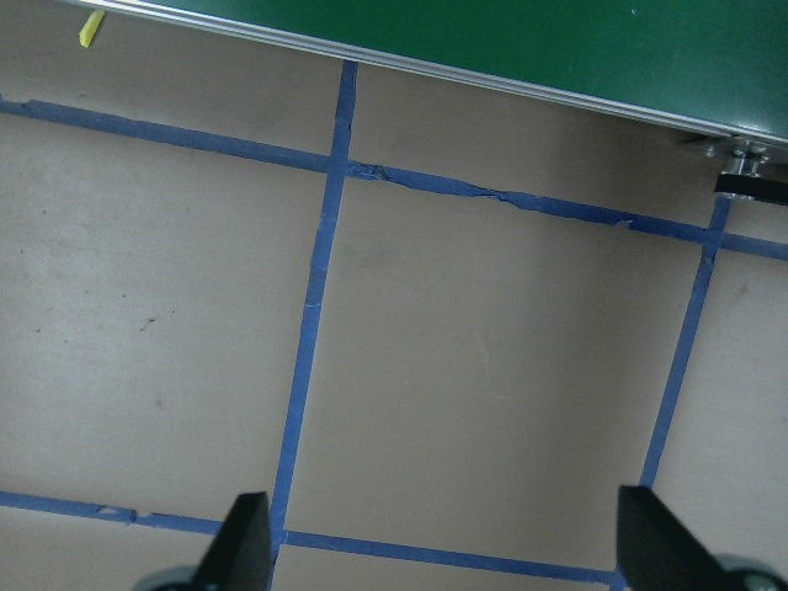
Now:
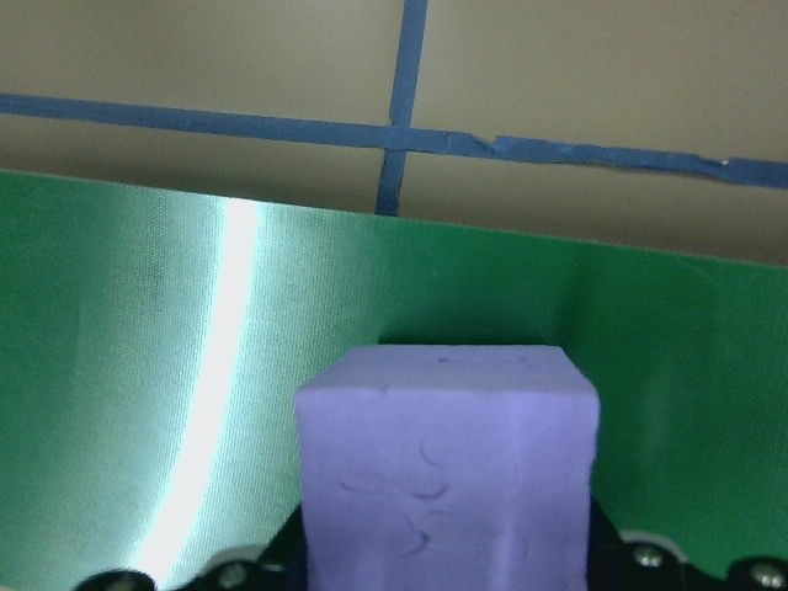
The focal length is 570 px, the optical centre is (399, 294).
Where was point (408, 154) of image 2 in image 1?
out of view
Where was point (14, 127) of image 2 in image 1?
out of view
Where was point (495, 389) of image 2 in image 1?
out of view
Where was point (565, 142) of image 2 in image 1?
out of view
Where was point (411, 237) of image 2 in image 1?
out of view
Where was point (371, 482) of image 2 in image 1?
out of view
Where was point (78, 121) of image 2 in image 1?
out of view
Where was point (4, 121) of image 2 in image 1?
out of view
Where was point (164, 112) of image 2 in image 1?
out of view
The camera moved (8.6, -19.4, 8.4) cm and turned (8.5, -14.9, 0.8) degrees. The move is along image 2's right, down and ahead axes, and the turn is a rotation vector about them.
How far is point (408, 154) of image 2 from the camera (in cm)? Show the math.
Match in image 1: out of view, so can't triangulate
Depth ≈ 24.9 cm
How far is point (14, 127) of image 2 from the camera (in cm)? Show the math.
Match in image 1: out of view, so can't triangulate
Depth ≈ 28.4 cm
